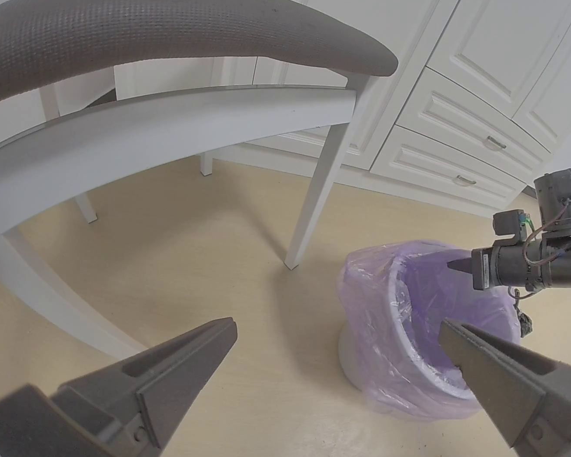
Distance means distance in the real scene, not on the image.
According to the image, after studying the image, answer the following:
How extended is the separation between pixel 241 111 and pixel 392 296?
230 millimetres

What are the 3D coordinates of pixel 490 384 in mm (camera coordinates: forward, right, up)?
(42, 59, -51)

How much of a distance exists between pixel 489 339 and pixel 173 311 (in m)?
0.460

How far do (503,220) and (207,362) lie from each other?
1.023 feet

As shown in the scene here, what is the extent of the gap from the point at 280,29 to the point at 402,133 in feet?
2.004

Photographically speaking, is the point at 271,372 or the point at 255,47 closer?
the point at 255,47

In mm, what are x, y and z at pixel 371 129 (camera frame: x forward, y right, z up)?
(570, 238, 285)

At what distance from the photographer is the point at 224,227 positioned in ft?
1.788

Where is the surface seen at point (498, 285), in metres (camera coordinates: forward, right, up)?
(0.194, 0.256, -0.077)

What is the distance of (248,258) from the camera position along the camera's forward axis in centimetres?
50.5

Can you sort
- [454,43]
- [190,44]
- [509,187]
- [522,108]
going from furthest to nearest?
[509,187] → [522,108] → [454,43] → [190,44]

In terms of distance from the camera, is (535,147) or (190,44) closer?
(190,44)

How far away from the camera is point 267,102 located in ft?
0.481

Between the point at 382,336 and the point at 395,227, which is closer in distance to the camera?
the point at 382,336

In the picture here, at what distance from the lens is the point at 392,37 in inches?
14.63

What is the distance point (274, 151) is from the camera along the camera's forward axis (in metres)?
0.665

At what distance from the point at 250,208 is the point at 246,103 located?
47.2cm

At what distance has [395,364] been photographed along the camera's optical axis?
0.197m

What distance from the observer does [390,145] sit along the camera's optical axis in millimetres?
599

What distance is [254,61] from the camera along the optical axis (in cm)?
46.0

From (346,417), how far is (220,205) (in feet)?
1.783

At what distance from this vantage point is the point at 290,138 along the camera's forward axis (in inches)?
24.48

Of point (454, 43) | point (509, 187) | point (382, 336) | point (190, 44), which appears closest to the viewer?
point (190, 44)
